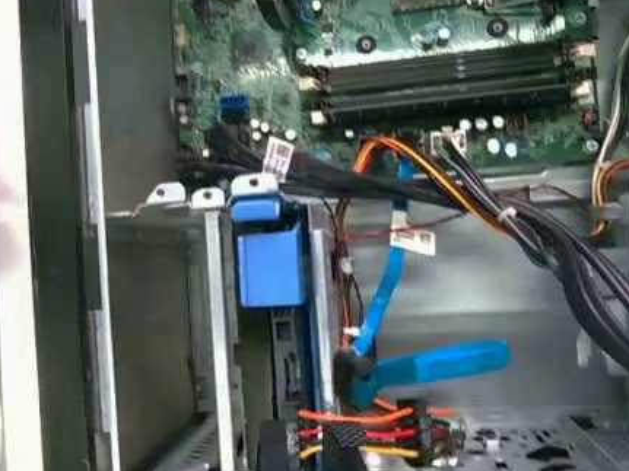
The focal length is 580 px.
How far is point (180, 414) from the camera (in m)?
0.329
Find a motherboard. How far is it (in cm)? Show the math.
Pixel: (355, 3)
Endpoints: (174, 19), (594, 19)
Apparent size = 594 - 174 = 420 px
Physical size ≈ 24.9 cm
Depth = focal length * physical size / apparent size = 580 * 24.9 / 420 = 34.4 cm
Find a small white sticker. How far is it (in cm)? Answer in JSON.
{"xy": [278, 159], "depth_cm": 28.4}
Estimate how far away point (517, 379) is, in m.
0.340
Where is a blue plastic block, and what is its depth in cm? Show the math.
Pixel: (270, 276)
Endpoints: (268, 234), (273, 307)
Apparent size = sqrt((273 - 268)^2 + (307 - 234)^2) = 73 px
Physical size ≈ 2.6 cm
Depth = focal length * physical size / apparent size = 580 * 2.6 / 73 = 20.7 cm
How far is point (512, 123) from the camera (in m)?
0.323
